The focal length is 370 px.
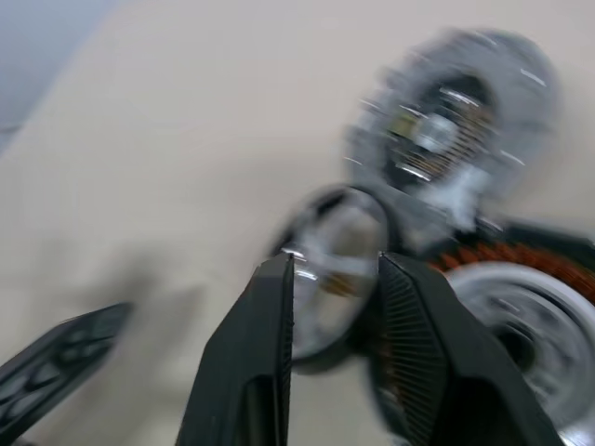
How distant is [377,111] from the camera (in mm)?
176

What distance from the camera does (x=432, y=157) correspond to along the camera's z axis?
0.496 feet

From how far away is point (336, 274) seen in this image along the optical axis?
15.4 centimetres

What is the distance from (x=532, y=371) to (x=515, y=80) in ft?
0.329

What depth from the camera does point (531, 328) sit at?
0.116 m

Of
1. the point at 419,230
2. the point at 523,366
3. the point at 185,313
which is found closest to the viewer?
the point at 523,366

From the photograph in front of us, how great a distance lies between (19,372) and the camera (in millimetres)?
174

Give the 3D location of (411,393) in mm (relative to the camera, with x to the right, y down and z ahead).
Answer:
(23, 34, 72)

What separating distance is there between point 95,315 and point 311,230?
0.449ft

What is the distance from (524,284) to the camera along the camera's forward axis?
0.122m

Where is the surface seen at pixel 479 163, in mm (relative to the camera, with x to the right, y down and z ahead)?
(69, -22, 135)

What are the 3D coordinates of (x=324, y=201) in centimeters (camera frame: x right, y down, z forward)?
(1.4, -1.0, 17.0)

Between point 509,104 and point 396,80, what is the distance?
5.6cm

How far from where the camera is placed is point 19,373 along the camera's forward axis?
17.3 centimetres

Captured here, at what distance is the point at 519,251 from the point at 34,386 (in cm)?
22.2

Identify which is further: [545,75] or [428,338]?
[545,75]

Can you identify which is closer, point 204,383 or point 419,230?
point 204,383

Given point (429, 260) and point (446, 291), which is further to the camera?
point (429, 260)

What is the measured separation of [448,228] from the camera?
0.141 metres

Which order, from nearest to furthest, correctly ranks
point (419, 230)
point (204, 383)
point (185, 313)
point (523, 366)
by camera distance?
1. point (204, 383)
2. point (523, 366)
3. point (419, 230)
4. point (185, 313)

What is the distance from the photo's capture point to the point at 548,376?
109 millimetres

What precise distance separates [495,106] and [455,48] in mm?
38

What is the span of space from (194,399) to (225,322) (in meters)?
0.015
